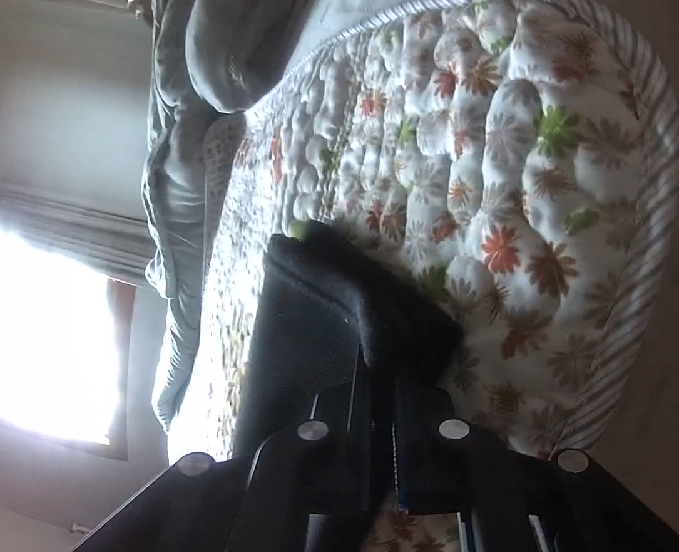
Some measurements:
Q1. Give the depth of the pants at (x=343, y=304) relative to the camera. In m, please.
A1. about 0.146 meters

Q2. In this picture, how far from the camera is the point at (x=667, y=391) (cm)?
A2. about 6.5 centimeters

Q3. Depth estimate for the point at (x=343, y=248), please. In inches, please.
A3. about 6.8 inches

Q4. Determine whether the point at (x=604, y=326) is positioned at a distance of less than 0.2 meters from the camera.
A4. yes

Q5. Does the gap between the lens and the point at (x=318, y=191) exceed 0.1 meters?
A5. yes

